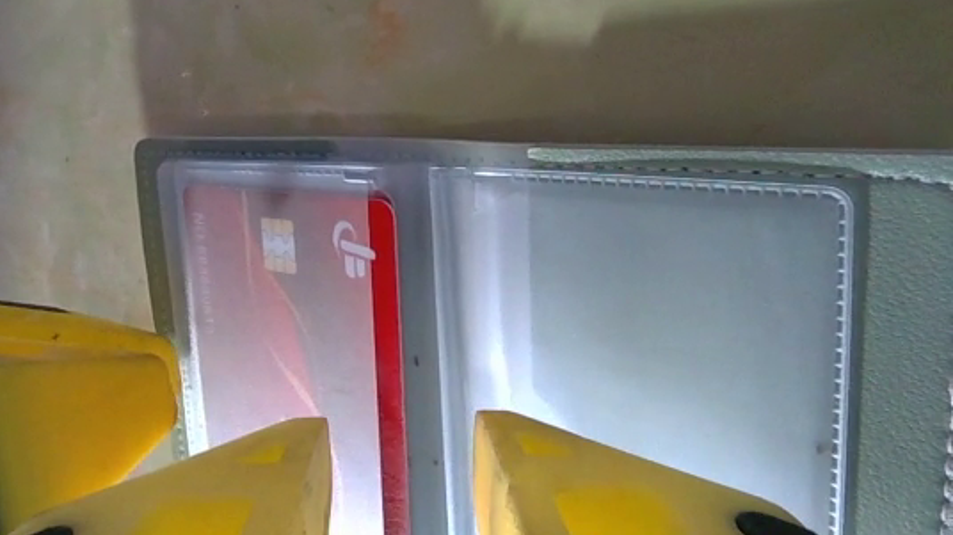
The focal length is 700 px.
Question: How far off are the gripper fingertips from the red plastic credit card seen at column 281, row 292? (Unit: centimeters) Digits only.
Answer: 5.3

